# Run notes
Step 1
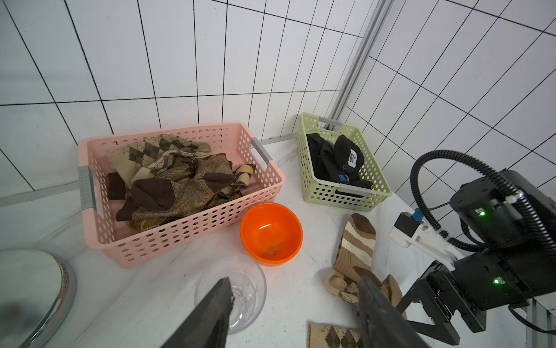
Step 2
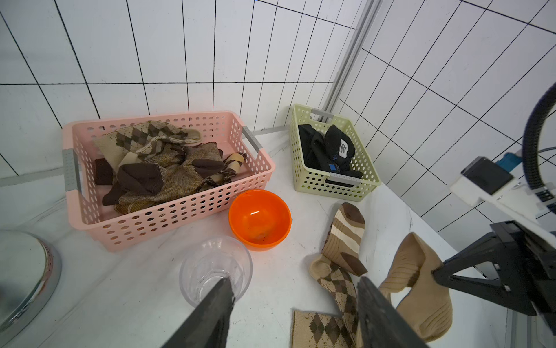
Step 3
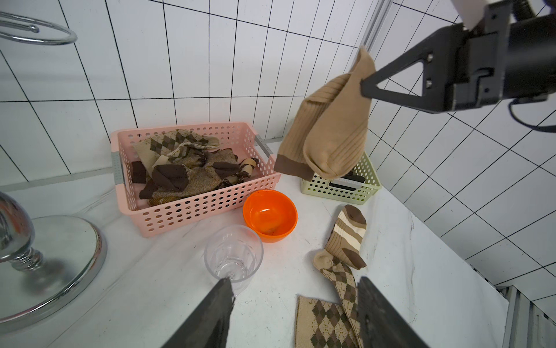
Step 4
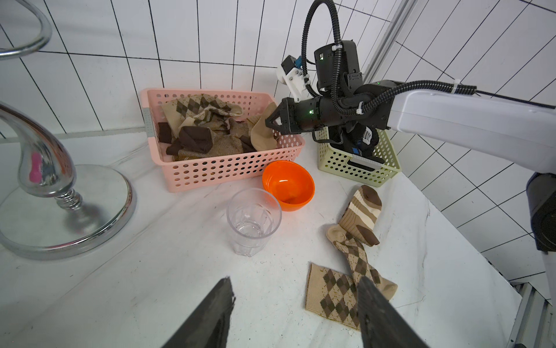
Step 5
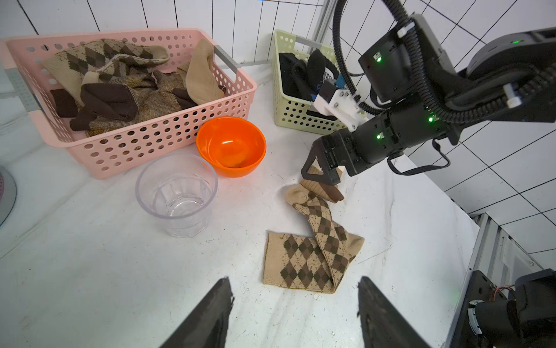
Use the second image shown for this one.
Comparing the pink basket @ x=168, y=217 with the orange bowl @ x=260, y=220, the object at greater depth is the orange bowl.
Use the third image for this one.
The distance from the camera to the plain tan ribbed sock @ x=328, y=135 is 9.7 in.
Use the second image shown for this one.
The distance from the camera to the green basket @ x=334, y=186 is 18.9 in.
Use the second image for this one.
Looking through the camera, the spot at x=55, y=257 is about 10.1 in away.
